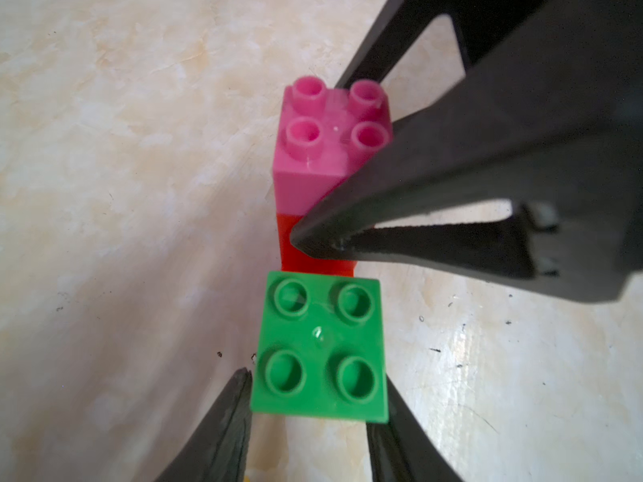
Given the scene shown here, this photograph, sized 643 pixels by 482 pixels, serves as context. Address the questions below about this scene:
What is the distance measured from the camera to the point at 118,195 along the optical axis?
0.19 m

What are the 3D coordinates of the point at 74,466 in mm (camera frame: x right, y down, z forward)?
(-116, 99, 122)

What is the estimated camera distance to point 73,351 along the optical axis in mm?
141

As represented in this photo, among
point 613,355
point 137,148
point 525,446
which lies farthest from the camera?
point 137,148

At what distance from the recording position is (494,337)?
0.567 ft

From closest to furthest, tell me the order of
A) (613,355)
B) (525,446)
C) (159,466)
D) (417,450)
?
1. (417,450)
2. (159,466)
3. (525,446)
4. (613,355)

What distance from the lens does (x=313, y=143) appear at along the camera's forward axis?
6.4cm

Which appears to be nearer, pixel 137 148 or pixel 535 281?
pixel 535 281

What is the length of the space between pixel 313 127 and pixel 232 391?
0.07m

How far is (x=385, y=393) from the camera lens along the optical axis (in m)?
0.06

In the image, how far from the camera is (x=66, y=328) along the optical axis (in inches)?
5.74

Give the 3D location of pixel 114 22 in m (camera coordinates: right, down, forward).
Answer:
(-0.231, -0.228, 0.277)

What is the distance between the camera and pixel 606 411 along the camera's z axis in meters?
0.16

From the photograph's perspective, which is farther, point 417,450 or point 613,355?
point 613,355

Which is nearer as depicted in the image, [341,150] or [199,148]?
[341,150]

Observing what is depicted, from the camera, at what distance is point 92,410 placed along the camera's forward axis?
13.2 centimetres

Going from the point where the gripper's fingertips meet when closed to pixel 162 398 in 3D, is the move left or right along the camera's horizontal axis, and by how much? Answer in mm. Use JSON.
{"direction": "left", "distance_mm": 77}

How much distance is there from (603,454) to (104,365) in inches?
10.46

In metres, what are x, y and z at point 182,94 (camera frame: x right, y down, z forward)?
(-0.129, -0.128, 0.238)

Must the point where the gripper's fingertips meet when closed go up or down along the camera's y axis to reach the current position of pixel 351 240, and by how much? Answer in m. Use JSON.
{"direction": "up", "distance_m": 0.047}

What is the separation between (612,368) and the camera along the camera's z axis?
6.80 inches

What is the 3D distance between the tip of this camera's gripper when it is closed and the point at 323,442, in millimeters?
64

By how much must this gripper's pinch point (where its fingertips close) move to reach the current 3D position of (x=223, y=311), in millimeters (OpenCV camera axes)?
(-53, -7, 63)

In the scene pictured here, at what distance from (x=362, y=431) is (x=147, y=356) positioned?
0.12 meters

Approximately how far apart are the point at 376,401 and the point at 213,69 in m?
0.30

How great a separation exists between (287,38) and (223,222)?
0.23 meters

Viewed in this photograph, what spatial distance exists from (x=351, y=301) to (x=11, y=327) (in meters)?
0.20
